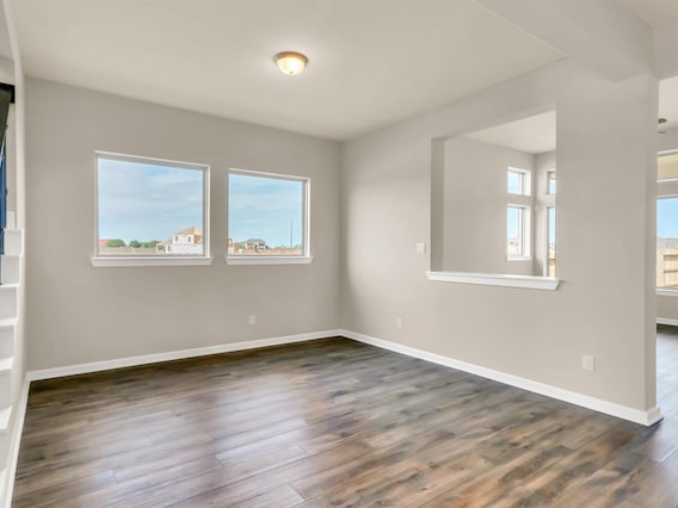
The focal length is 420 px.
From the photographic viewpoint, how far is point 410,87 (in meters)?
3.95

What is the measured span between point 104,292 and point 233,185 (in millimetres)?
1843

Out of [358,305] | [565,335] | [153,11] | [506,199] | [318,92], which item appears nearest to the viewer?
[153,11]

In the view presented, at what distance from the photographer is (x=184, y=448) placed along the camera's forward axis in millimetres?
2600

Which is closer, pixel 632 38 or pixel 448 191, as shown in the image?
pixel 632 38

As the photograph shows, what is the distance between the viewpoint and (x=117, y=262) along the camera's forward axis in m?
4.27

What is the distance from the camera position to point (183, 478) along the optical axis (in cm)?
226

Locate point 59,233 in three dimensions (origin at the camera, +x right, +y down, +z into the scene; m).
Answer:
(-2.65, -0.20, 3.98)

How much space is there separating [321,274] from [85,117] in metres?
3.24

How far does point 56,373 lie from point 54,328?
1.42 ft

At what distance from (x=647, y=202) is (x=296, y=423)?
2956mm

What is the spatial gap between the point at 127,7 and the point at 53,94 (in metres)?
1.79

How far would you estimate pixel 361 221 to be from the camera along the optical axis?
221 inches

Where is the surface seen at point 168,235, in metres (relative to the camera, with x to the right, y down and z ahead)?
(-1.89, -0.21, 4.65)

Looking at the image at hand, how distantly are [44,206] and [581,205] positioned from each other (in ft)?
15.5

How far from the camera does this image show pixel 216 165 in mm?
4865

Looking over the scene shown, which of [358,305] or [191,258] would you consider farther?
[358,305]

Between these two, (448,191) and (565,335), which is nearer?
(565,335)

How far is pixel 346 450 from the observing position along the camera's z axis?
2.57m

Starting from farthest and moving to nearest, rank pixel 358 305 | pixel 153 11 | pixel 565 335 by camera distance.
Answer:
pixel 358 305 > pixel 565 335 > pixel 153 11

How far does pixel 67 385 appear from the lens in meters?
3.75

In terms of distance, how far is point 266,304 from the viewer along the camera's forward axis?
208 inches

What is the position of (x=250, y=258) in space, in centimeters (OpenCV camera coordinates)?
(-109, 5, 514)
